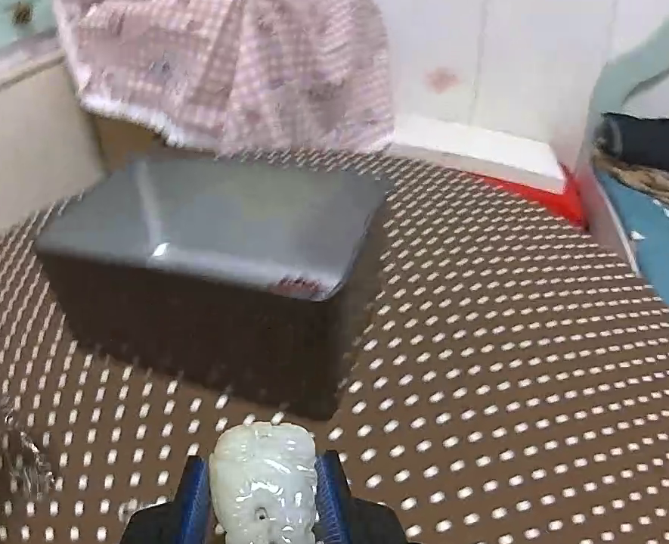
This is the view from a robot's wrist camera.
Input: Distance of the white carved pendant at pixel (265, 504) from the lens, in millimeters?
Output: Close to 112 mm.
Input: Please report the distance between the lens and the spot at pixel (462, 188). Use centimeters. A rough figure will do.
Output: Around 38 cm.
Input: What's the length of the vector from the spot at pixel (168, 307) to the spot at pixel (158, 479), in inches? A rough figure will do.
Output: They're about 3 in apart.
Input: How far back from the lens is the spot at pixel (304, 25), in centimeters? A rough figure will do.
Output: Maybe 93 cm.
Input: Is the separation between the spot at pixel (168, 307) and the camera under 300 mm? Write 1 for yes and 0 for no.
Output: 1
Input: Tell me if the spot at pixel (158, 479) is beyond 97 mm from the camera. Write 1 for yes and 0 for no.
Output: 1
